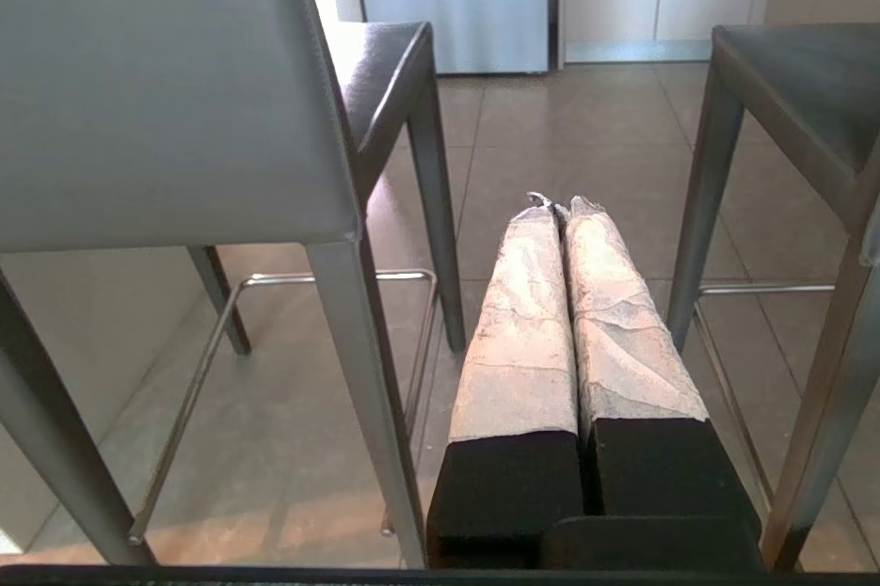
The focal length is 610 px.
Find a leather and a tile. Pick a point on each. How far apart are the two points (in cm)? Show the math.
Leather: pixel (814, 76), depth ~ 59.2 cm
Tile: pixel (588, 104), depth ~ 199.0 cm
Difference across the image ~ 32.4 cm
Depth difference = 199.0 - 59.2 = 139.8 cm
Straight-line distance = sqrt(difference across the image**2 + depth difference**2) = sqrt(32.4**2 + 139.8**2) = 143.5 cm
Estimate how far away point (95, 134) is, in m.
0.383
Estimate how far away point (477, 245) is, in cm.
137.4
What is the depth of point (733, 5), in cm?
211.1
